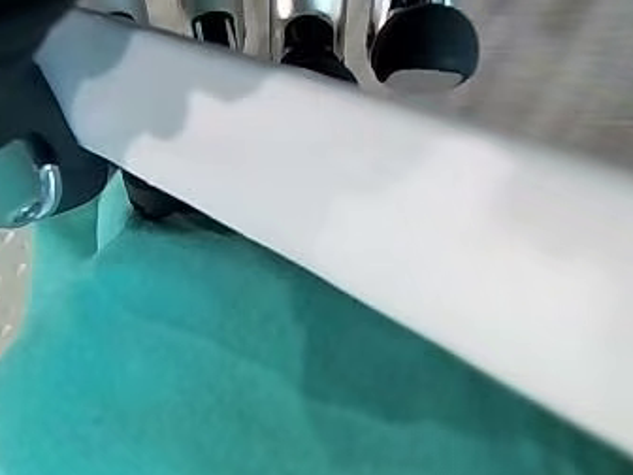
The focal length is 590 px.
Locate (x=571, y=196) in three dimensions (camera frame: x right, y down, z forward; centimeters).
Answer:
(2.8, -0.5, 7.0)

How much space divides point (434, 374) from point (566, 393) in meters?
0.039

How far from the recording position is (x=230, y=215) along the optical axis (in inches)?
3.63

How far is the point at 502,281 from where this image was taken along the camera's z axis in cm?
7.5

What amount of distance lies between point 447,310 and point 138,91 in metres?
0.060

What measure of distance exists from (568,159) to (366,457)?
6.5cm

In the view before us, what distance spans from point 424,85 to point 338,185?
47 millimetres

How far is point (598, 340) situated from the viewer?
0.233 ft

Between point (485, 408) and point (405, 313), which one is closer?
point (405, 313)

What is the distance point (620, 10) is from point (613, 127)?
0.389ft

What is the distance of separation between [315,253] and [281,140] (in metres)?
0.017

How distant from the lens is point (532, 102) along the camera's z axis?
27.00 inches

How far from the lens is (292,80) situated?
8.4cm

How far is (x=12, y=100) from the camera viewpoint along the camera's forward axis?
0.090 m

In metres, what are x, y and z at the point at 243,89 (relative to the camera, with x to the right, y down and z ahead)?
(-0.011, -0.022, 0.087)

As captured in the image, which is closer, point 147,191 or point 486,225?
point 486,225

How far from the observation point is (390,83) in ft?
0.388

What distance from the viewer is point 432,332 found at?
81 mm

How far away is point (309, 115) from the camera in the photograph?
0.272 ft

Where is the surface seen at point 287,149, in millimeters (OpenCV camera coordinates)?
(-4, -13, 85)
